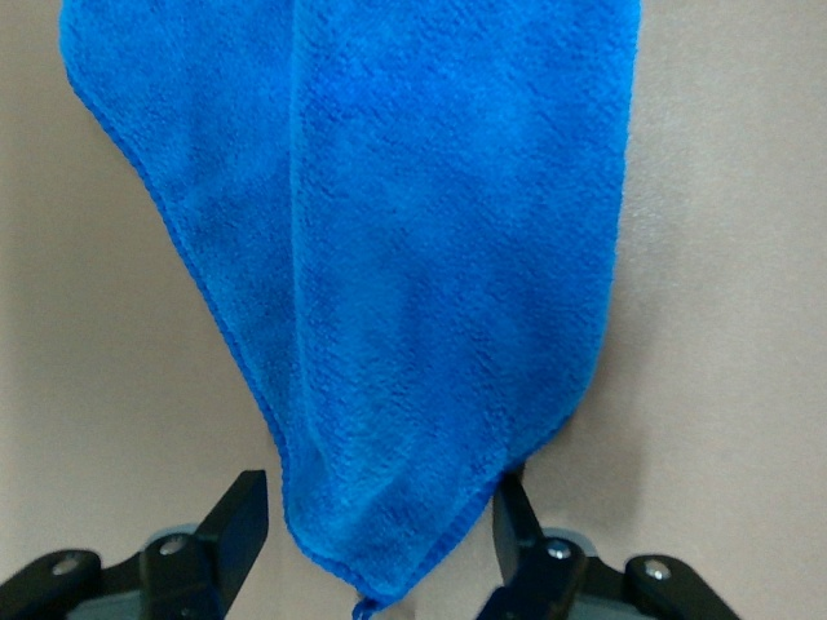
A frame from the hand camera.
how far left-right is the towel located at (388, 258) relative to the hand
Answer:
0.003 m right
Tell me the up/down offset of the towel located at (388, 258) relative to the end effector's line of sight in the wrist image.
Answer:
0.077 m up
